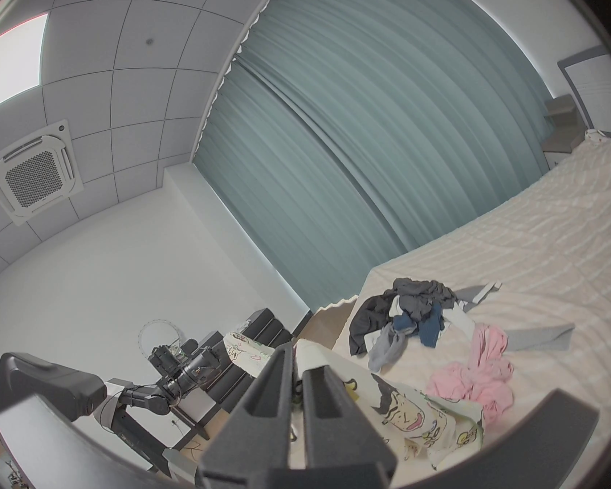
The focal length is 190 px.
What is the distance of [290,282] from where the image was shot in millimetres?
2539

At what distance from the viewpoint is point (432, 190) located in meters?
1.21

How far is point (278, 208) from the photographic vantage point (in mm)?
2034

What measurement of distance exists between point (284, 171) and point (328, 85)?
878 mm

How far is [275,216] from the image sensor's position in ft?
6.94

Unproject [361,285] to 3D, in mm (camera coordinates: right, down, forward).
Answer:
(601, 429, 1943)

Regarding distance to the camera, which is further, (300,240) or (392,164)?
(300,240)

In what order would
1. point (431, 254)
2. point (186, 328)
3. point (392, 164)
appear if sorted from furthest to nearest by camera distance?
point (186, 328) → point (392, 164) → point (431, 254)

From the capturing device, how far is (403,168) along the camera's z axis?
1.26m

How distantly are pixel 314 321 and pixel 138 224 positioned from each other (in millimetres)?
2705

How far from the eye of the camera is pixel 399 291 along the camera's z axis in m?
0.69

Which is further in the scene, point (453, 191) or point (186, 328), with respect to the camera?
point (186, 328)

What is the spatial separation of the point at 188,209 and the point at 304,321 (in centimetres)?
216.6

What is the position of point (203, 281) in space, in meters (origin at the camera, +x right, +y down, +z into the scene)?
(-1.300, 0.478, 2.174)

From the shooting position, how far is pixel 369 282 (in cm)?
131.6

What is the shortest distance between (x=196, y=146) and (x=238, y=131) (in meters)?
0.95

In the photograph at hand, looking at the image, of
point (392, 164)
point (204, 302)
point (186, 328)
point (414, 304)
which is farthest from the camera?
point (204, 302)

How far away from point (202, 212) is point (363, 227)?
1.97 metres

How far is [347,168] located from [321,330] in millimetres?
1709

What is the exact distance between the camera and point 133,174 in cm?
173.1

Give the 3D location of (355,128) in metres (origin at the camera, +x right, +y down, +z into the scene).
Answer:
(0.392, -0.879, 1.287)

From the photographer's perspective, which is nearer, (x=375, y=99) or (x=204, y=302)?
(x=375, y=99)

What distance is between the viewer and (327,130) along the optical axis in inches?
55.00
